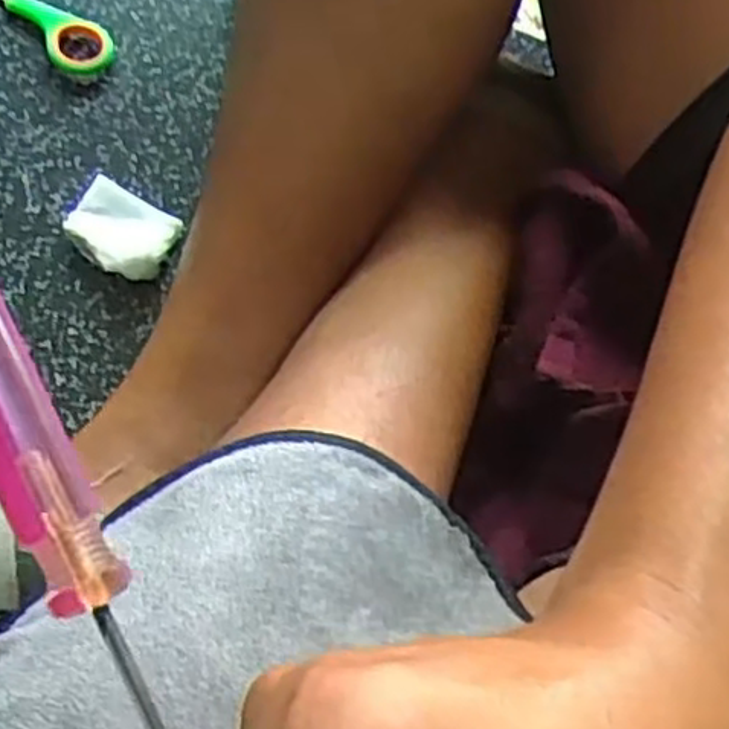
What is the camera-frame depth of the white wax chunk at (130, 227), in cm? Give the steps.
Edges: (75, 205), (166, 260)
True size across the line of sight ~ 5.3 cm
Size in pixels = sqrt((166 - 75)**2 + (260 - 205)**2) = 106 px
Focal length ~ 1050 px
Depth = focal length * true size / size in pixels = 1050 * 5.3 / 106 = 52.5 cm
